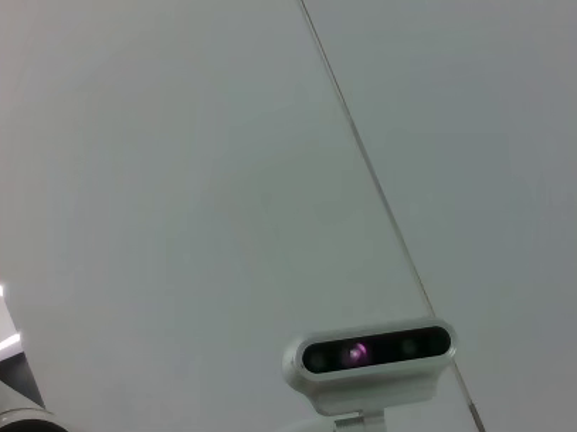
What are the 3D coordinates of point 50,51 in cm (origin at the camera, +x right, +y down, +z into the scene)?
(-24.6, -16.9, 91.9)

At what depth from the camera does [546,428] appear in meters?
0.837

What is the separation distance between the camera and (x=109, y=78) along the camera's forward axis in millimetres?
910

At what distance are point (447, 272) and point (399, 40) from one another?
0.242 m

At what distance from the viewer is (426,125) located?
0.873 meters

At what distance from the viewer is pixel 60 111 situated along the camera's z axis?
0.913 metres

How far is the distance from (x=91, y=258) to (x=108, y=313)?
6.0 centimetres

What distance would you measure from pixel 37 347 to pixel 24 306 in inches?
1.75

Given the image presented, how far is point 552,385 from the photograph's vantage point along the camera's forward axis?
2.755 ft

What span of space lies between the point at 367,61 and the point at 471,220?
19.4 centimetres

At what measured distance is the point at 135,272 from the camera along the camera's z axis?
2.923 ft

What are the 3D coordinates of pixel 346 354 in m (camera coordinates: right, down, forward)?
(0.035, 0.085, 0.519)

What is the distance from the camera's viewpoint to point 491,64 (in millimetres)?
872

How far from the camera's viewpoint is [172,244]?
890 millimetres

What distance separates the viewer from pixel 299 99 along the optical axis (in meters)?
0.889

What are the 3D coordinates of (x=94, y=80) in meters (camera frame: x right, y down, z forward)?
(-0.200, -0.140, 0.912)

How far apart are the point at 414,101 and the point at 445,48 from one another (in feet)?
0.202

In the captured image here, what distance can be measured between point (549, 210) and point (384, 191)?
166 mm
